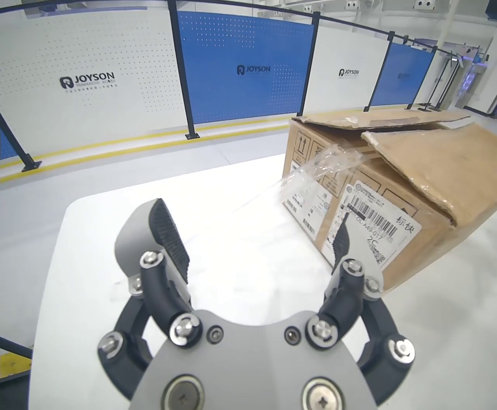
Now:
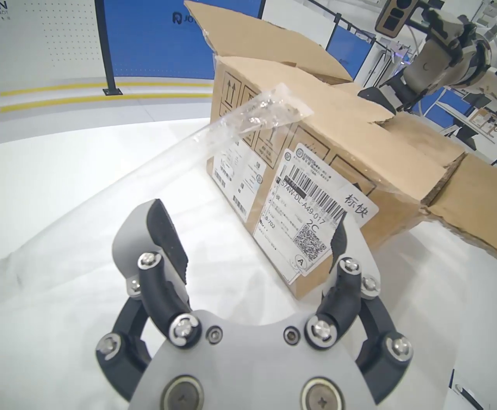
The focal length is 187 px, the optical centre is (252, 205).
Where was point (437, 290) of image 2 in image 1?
out of view
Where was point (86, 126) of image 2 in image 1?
[174, 165]
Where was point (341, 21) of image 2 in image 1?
[395, 38]
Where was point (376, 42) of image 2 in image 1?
[438, 50]
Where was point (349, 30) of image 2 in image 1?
[406, 43]
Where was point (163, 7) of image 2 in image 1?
[229, 64]
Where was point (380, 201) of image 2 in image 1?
[422, 221]
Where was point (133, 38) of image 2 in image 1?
[207, 92]
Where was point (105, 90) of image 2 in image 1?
[186, 135]
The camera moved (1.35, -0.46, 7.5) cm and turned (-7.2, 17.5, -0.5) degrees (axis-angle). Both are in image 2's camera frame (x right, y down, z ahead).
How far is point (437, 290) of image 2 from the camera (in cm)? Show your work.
In image 1: out of view, so can't triangulate
Depth ≈ 26.7 cm
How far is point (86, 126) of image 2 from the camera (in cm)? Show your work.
In image 1: (174, 165)
Lens distortion: too large to triangulate
Depth ≈ 124.1 cm
